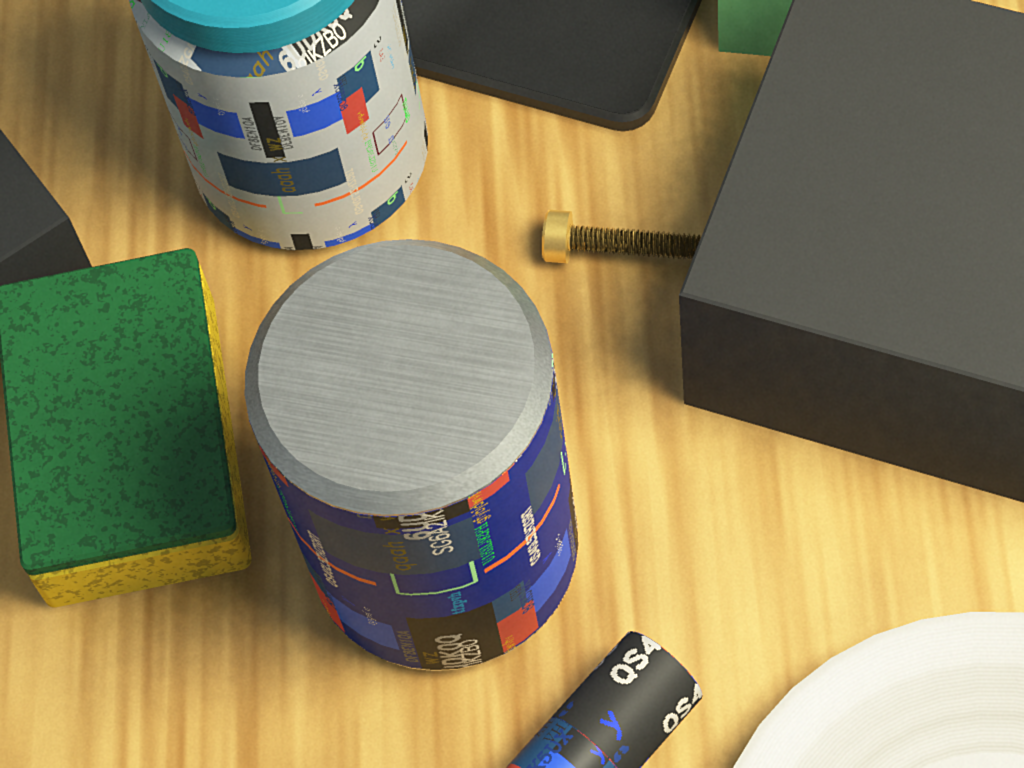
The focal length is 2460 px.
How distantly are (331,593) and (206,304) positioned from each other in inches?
4.15

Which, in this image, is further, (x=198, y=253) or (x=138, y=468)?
(x=198, y=253)

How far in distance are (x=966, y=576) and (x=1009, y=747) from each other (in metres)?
0.05

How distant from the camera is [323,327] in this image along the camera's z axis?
0.59 m

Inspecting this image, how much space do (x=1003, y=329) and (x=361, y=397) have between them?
167mm

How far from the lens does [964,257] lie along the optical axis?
636 millimetres

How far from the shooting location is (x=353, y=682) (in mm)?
665

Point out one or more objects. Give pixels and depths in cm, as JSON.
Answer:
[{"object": "bolt", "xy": [609, 240], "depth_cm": 71.0}]

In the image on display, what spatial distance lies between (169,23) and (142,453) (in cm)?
11.7

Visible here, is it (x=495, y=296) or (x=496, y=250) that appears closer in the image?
(x=495, y=296)

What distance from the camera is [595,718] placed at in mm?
627

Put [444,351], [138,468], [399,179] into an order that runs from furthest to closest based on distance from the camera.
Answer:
[399,179], [138,468], [444,351]

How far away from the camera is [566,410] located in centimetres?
69.8

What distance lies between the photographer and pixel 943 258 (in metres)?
0.64

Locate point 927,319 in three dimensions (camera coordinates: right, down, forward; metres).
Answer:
(0.106, -0.016, 0.629)

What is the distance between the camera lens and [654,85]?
28.97 inches

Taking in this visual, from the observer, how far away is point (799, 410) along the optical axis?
67.2cm

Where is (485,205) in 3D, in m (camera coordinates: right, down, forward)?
(-0.008, -0.053, 0.731)
